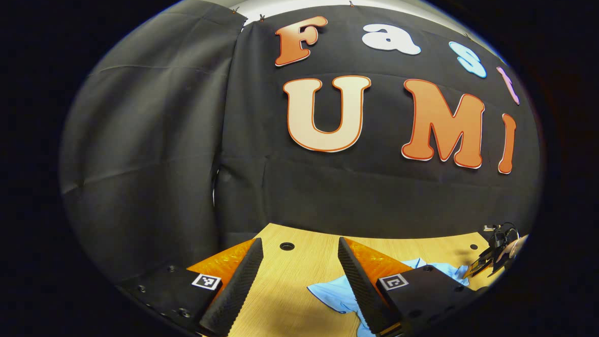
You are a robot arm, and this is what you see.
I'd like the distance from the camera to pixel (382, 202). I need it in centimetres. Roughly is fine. Looks like 54 cm.
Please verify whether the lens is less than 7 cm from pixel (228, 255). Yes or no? No
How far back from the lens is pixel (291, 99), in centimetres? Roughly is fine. I'd say 60 cm.
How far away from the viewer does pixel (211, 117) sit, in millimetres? 545 mm.
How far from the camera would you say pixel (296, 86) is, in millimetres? Maybe 578 mm.
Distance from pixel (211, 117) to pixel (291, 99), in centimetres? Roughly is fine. Estimated: 33 cm.
